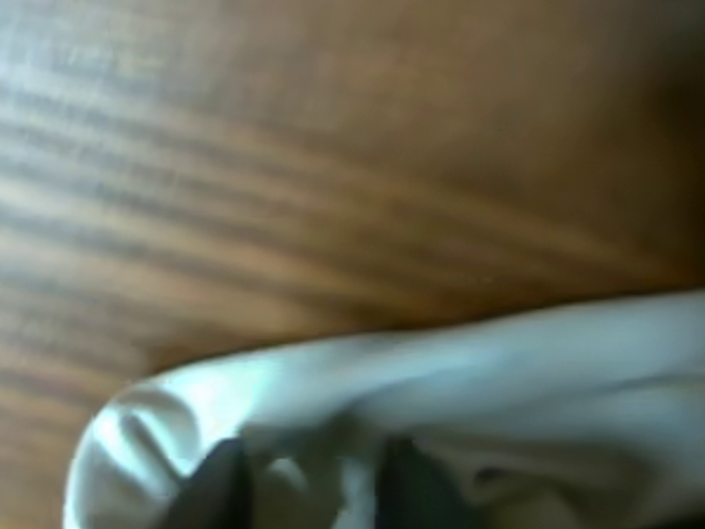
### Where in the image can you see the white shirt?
(626, 396)

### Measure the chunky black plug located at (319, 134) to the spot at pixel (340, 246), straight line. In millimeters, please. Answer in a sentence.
The camera can't see the chunky black plug from here.

